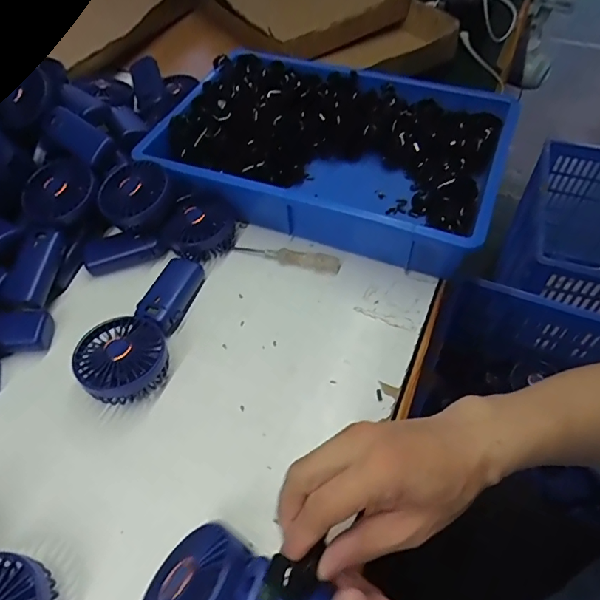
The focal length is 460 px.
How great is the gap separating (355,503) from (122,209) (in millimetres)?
418

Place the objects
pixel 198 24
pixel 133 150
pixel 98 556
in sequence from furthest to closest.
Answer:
1. pixel 198 24
2. pixel 133 150
3. pixel 98 556

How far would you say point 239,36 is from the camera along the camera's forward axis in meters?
0.834

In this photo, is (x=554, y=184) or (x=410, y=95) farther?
(x=554, y=184)

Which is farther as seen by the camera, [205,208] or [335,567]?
[205,208]

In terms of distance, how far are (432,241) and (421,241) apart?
0.012 m

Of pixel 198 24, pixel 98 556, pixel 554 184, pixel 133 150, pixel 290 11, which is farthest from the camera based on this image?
pixel 554 184

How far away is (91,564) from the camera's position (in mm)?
384

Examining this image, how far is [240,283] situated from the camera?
1.804 ft

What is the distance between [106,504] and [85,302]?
22.8cm

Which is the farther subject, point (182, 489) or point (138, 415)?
point (138, 415)

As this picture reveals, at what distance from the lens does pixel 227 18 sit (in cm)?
85.8

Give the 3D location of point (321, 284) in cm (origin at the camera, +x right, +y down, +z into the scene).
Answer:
(2.5, -1.9, 54.1)

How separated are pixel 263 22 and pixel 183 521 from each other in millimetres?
1155

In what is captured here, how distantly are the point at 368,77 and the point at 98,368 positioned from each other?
532 mm

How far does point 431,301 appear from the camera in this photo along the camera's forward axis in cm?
54.2

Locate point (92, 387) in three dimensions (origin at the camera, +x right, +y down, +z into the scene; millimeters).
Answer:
(-194, 82, 434)

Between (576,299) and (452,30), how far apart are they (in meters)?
0.703

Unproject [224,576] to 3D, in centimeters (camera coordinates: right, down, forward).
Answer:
(-4.6, 16.8, 28.2)

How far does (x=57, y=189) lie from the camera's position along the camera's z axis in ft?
1.789

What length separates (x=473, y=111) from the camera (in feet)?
2.039

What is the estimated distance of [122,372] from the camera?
43.9cm

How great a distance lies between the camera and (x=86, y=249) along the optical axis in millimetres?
566
